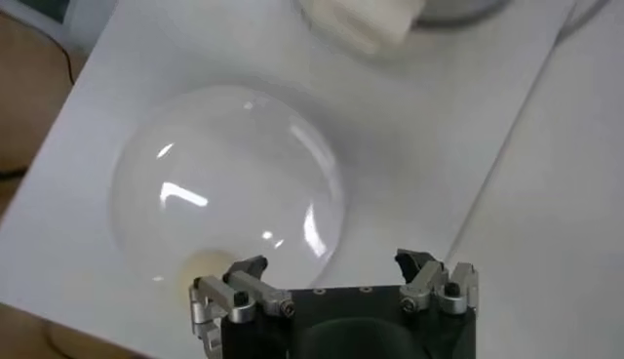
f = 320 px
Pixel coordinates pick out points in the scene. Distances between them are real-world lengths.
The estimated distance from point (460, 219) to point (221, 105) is 0.41 metres.
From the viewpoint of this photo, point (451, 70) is 0.50 metres away.
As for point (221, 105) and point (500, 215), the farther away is point (500, 215).
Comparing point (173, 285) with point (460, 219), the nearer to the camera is point (173, 285).
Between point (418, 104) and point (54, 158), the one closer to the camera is point (54, 158).
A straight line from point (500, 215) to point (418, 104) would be 0.23 metres long.
